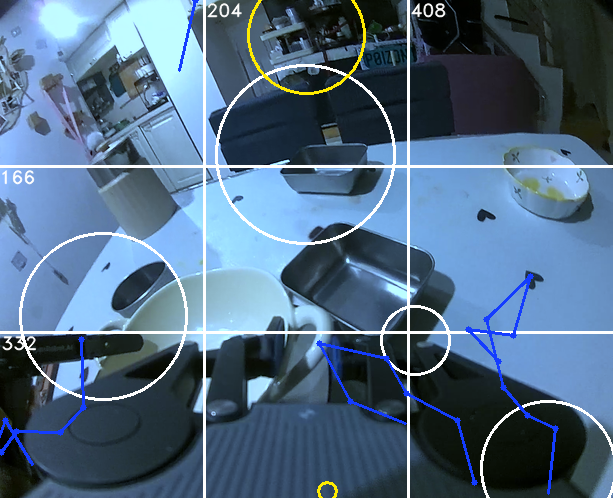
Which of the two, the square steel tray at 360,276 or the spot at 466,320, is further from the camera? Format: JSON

{"estimate": "square steel tray at 360,276"}

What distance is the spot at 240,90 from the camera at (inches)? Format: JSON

{"estimate_in": 79.2}

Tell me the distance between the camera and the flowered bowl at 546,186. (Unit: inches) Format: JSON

{"estimate_in": 11.5}

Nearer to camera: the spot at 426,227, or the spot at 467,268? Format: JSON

{"estimate": "spot at 467,268"}

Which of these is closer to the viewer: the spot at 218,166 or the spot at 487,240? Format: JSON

{"estimate": "spot at 487,240"}

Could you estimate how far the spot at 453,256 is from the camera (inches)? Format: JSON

{"estimate_in": 11.3}

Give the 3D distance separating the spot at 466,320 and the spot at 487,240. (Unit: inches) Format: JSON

{"estimate_in": 4.4}

